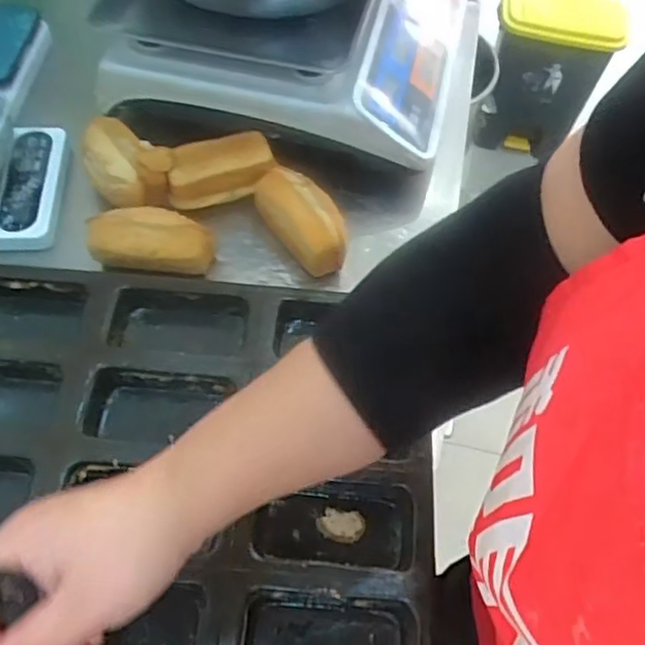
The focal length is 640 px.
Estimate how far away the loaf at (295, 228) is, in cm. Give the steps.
Edge pixels: (264, 175), (341, 267)
Actual span ≈ 10.6 cm
Span in pixels = √((341 - 264)² + (267 - 175)²) = 120 px
Depth = focal length · actual span / span in pixels = 640 · 10.6 / 120 = 56.5 cm
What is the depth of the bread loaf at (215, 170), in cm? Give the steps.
Edge pixels: (167, 182), (275, 160)
Actual span ≈ 10.1 cm
Span in pixels = √((275 - 167)² + (182 - 160)²) = 110 px
Depth = focal length · actual span / span in pixels = 640 · 10.1 / 110 = 58.8 cm
